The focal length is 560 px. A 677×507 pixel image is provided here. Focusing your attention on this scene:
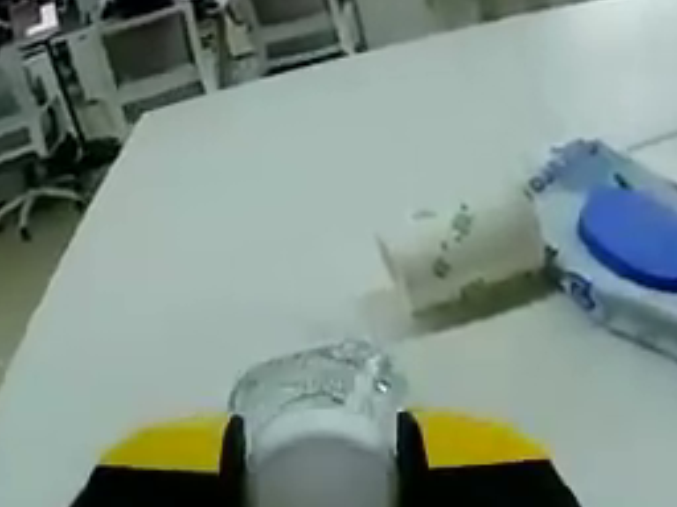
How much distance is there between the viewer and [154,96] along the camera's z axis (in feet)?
7.85

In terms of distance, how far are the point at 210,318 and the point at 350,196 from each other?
6.93 inches

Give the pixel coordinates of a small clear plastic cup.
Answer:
(316, 444)

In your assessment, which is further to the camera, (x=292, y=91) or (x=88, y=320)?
(x=292, y=91)

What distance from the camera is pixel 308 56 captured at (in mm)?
2830

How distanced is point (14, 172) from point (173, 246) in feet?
9.80

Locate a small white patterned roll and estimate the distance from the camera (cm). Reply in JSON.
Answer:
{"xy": [461, 252], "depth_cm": 31.2}

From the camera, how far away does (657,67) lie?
23.23 inches

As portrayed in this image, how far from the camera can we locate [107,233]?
0.55 metres

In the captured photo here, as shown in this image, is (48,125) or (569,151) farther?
(48,125)

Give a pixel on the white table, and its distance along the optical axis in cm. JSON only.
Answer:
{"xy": [292, 209], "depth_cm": 50.4}

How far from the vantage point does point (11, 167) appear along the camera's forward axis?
8.634 ft

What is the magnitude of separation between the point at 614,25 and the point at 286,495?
929 mm

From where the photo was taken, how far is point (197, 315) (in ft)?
1.30

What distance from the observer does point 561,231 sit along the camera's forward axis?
33.2cm

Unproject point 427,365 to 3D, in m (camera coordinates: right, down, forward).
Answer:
(0.048, 0.063, 0.305)

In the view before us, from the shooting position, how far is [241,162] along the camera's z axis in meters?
0.64

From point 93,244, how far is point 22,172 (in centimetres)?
288.9

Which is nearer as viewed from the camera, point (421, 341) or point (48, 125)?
point (421, 341)

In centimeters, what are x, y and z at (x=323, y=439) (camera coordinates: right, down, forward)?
(-0.2, 3.2, 9.3)
